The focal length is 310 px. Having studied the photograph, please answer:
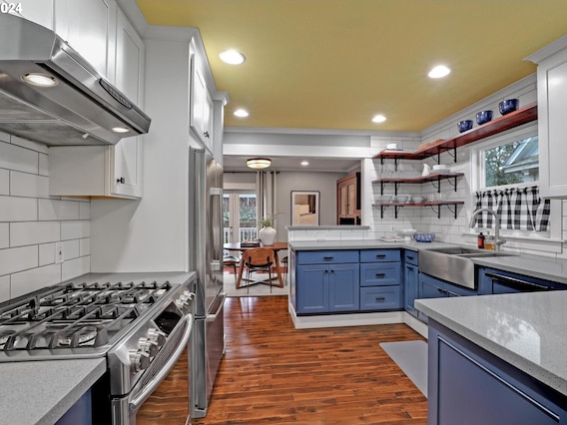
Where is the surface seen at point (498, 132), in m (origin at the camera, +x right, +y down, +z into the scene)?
(2.07, -0.77, 2.89)

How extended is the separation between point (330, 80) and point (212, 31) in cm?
108

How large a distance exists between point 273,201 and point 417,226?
12.4 feet

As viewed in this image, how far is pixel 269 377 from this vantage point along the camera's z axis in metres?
2.33

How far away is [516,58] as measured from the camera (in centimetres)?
220

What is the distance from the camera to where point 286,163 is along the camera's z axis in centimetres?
658

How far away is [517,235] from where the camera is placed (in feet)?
8.77

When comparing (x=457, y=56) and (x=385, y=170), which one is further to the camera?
(x=385, y=170)

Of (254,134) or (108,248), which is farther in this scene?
(254,134)

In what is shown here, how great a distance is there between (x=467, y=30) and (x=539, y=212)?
1.62 meters

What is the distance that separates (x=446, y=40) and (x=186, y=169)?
6.18 ft

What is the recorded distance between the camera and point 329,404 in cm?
199

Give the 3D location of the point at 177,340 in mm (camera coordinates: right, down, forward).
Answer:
(-445, 540, 1320)

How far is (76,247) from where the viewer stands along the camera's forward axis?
1.76m

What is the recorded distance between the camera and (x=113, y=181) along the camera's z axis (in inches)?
60.4

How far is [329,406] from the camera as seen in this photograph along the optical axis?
1969 mm

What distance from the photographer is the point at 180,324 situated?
4.47ft

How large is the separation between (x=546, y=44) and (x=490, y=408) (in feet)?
7.79

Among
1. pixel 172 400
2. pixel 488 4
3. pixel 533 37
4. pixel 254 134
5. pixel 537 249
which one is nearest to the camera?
pixel 172 400

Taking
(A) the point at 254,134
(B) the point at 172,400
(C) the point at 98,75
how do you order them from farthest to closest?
(A) the point at 254,134 > (B) the point at 172,400 > (C) the point at 98,75

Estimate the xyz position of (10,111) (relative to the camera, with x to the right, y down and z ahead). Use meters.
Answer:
(-0.92, -0.34, 1.08)

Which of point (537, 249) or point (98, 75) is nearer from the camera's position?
point (98, 75)

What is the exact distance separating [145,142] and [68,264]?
797mm
